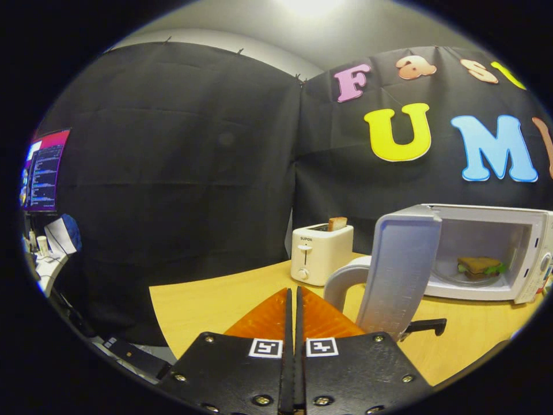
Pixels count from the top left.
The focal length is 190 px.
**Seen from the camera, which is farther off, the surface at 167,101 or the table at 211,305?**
The surface at 167,101

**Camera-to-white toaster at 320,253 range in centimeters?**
42.0cm

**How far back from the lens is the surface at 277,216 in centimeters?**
98.2cm

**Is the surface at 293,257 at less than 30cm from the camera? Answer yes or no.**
No

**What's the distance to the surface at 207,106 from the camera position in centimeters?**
74.9cm

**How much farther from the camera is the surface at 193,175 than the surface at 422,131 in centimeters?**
24.9cm

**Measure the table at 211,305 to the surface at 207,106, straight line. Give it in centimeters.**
91.8cm

